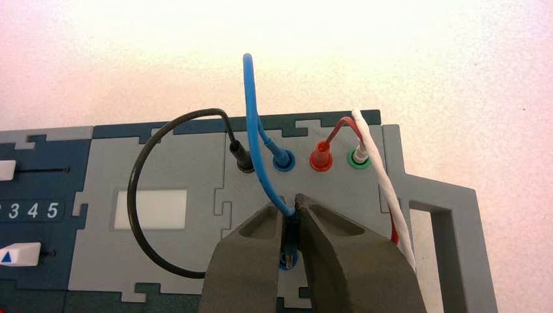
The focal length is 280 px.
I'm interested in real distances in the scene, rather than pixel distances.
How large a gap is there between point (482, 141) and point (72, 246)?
0.333 meters

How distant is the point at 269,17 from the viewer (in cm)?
30.5

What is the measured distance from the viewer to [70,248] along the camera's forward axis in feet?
0.585

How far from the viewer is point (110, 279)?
0.558 ft

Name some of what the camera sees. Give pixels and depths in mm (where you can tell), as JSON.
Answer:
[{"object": "blue socket", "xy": [283, 160], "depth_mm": 163}, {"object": "red plug", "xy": [320, 158], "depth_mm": 153}, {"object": "blue wire", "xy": [250, 98]}, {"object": "black wire", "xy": [132, 196]}, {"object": "green socket", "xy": [359, 157], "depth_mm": 159}]

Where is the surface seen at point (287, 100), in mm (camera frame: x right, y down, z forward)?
(15, -58, 279)

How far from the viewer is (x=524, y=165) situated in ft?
0.775

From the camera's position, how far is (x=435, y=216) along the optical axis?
0.562ft

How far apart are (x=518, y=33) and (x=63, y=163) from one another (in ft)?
1.346

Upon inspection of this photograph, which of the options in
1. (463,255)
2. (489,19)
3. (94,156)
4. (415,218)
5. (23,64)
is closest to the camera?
(463,255)

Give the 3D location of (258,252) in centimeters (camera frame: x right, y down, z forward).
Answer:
(-0.4, 2.7, 7.9)

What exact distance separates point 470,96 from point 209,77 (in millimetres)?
256

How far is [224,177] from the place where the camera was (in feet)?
0.576

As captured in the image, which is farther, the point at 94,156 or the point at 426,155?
the point at 426,155

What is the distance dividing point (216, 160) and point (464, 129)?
22.4cm

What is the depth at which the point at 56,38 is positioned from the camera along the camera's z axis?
33.9 centimetres

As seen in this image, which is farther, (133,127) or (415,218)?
(415,218)

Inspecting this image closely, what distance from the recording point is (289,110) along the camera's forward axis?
0.275m
